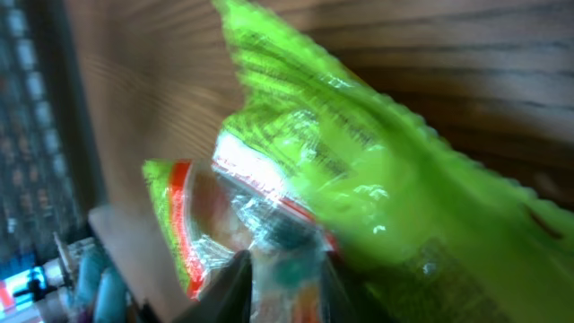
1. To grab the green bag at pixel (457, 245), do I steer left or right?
right
